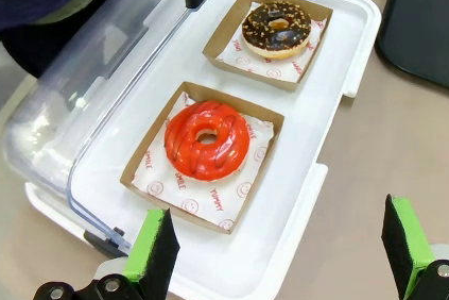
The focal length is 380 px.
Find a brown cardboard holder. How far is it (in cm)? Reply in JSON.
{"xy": [201, 93], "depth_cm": 44.9}
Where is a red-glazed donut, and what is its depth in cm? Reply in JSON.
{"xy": [203, 162], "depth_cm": 39.0}
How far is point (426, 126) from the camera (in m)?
0.450
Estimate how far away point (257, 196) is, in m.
0.403
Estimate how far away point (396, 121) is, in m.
0.454
